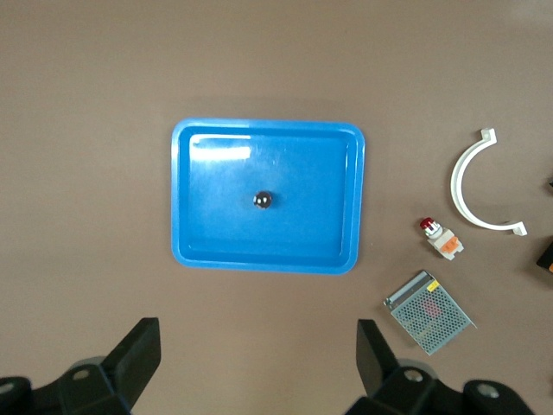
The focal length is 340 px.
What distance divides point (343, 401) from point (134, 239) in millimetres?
516

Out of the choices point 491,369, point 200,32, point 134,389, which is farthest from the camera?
point 491,369

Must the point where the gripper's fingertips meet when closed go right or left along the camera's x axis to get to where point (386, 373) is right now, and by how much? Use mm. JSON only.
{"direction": "right", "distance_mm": 47}

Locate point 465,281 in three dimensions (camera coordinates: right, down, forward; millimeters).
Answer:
(347, 131, 621)

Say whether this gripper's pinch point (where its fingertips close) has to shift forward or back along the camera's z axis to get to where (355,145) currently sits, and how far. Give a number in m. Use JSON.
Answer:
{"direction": "forward", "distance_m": 0.410}

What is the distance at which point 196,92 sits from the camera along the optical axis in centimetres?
59.6

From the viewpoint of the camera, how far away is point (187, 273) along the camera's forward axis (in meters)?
0.638

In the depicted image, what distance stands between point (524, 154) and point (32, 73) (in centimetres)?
89.6

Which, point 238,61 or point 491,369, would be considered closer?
point 238,61

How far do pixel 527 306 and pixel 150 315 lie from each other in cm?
71.7

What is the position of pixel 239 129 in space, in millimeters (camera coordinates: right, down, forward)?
(-69, -143, 583)

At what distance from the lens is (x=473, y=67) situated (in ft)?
1.883

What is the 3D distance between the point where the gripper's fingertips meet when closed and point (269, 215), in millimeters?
457

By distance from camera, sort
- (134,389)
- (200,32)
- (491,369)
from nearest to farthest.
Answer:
(134,389), (200,32), (491,369)

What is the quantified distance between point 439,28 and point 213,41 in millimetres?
390

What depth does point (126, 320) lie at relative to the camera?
65.4 cm

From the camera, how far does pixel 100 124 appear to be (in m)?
0.609

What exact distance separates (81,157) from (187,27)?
30.7 centimetres

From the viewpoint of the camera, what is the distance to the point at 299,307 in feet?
2.094

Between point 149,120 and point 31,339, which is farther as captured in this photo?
point 31,339

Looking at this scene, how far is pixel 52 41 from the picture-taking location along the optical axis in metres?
0.594

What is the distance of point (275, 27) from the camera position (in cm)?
57.8

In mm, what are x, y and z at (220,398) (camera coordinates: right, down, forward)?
(-117, 375, 668)

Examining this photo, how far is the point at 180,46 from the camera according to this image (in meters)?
0.588

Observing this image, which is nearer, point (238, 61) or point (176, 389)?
point (238, 61)

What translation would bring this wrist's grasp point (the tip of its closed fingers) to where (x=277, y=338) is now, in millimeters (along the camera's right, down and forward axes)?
(8, 184, 483)

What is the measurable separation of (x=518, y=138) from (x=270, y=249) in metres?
0.485
